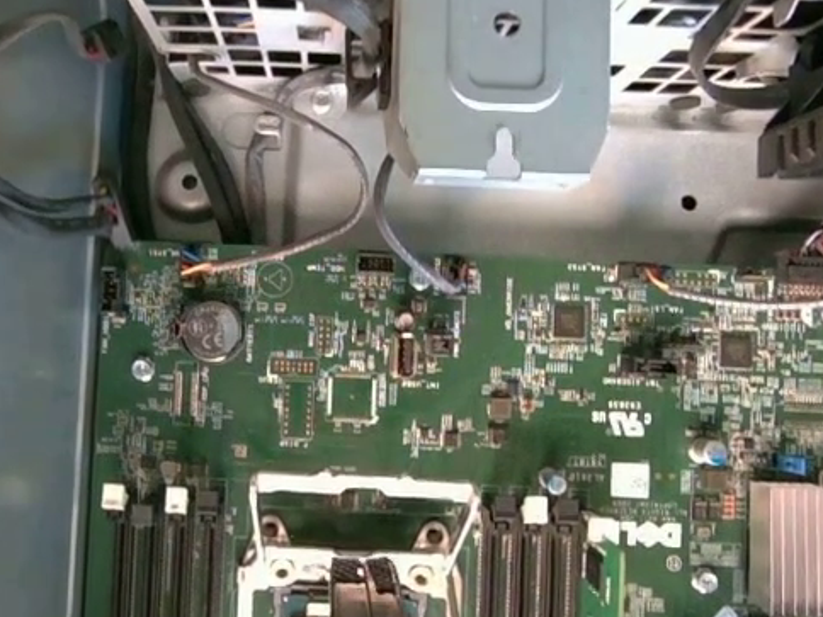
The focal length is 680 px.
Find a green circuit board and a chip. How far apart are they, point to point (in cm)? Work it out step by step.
Green circuit board: at (308, 364), depth ≈ 23.2 cm
Chip: at (568, 315), depth ≈ 23.1 cm
Gap in the image plane ≈ 9.1 cm
Depth gap = 23.2 - 23.1 = 0.1 cm
Total distance = √(gap in the image plane² + depth gap²) = √(9.1² + 0.1²) = 9.1 cm
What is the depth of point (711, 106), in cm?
24.7
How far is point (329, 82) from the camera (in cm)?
22.8
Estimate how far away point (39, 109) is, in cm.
18.4
